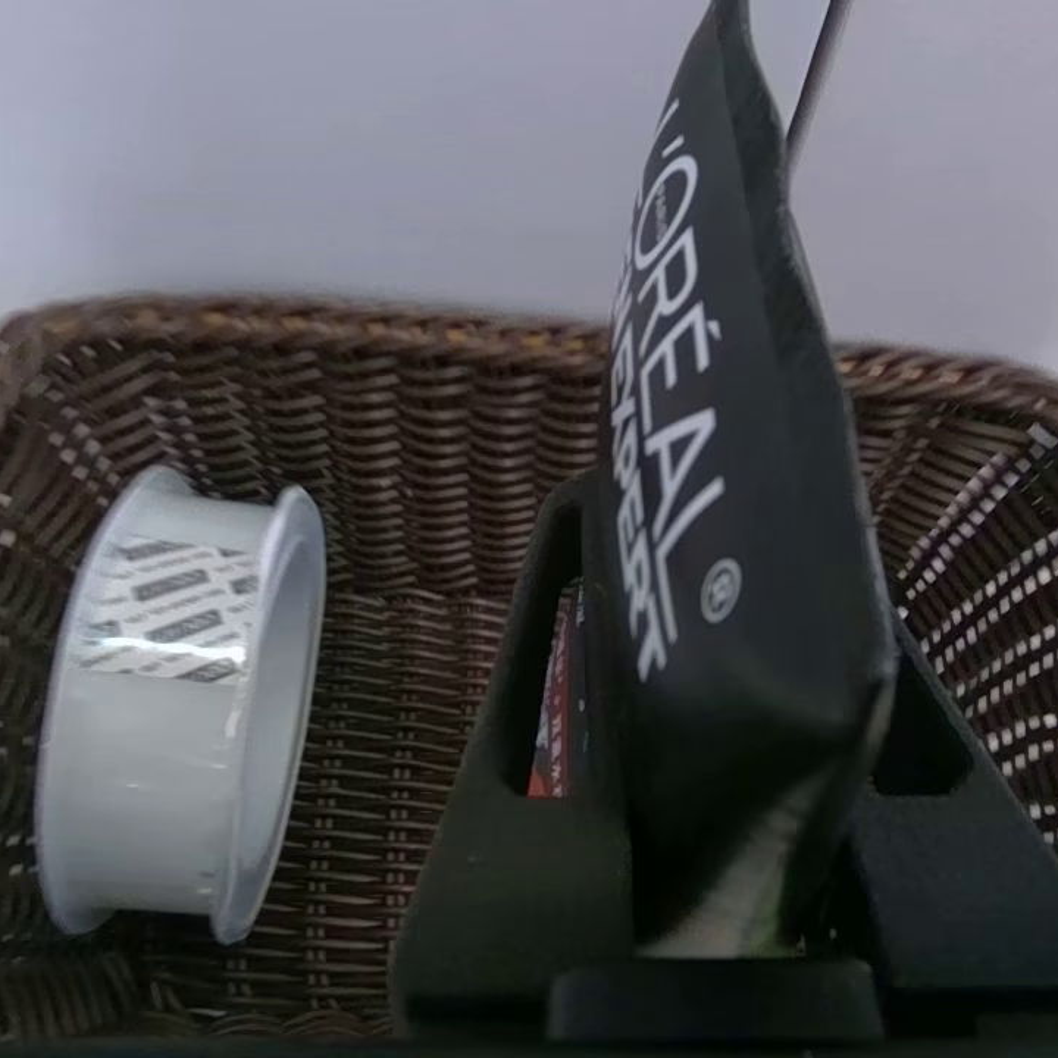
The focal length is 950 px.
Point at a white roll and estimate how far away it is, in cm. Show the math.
Location: (174, 704)
Opposite edges: (146, 911), (209, 498)
Size in the image = √((209 − 146)² + (911 − 498)²) = 418 px
Physical size ≈ 8.8 cm
Depth = focal length × physical size / size in the image = 950 × 8.8 / 418 = 20.0 cm
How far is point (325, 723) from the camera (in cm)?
29.0
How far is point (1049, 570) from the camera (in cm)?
26.1
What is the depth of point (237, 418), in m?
0.26
